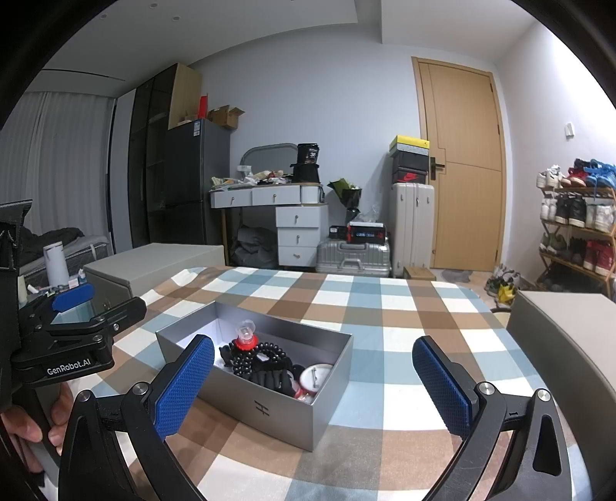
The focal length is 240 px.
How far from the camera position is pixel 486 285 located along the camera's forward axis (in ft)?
4.87

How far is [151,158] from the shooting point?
1905mm

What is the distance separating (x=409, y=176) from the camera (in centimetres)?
154.9

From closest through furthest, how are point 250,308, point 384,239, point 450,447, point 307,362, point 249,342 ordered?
point 450,447, point 249,342, point 307,362, point 250,308, point 384,239

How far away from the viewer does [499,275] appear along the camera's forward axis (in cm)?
158.8

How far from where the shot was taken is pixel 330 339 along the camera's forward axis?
23.1 cm

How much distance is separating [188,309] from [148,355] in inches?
5.96

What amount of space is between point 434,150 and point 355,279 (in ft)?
6.25

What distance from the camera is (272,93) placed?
1899 mm

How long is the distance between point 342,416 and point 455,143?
7.690 ft

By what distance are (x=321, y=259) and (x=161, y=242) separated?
1792 mm

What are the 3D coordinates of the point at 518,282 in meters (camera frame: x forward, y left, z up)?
(1.344, -1.591, -0.112)

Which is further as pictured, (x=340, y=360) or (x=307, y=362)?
(x=307, y=362)

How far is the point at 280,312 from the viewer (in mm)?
395

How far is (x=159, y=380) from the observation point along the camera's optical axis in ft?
0.21

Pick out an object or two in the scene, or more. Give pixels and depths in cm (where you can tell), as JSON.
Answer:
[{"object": "slippery black bead bracelet", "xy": [256, 357]}, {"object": "silver box", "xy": [270, 411], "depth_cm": 15.3}]

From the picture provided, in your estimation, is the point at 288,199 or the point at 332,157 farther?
the point at 332,157

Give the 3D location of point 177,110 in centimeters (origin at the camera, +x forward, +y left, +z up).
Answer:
(177.1, 144.6, 165.8)
